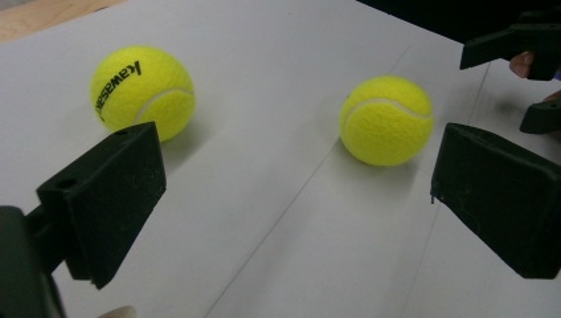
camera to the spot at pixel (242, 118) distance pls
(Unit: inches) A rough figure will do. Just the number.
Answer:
10
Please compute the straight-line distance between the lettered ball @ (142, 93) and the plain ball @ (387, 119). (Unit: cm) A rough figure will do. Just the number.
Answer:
15
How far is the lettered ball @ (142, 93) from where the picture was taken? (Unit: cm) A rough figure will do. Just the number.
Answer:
17
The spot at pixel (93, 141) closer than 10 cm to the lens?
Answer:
nope
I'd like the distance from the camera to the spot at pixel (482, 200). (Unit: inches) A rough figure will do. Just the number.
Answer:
3
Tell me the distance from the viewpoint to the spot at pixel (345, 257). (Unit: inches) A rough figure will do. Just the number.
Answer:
7
